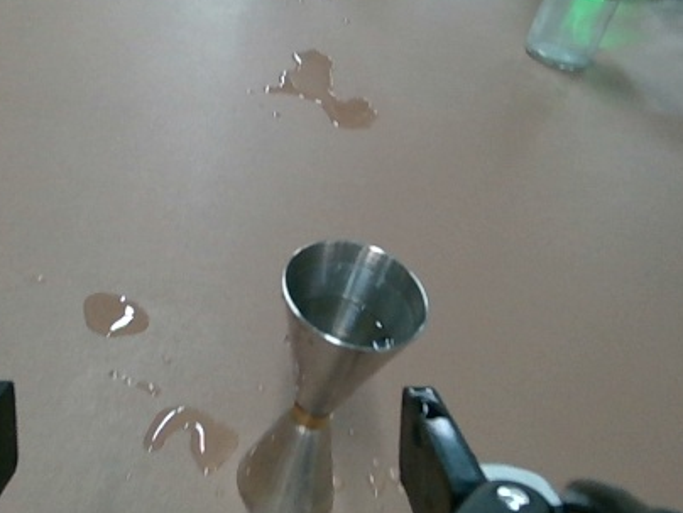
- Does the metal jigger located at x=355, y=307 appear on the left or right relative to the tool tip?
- right
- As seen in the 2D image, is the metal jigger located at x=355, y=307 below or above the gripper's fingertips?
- above
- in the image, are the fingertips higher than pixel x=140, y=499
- yes
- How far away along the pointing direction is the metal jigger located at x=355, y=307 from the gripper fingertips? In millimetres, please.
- approximately 62 millimetres
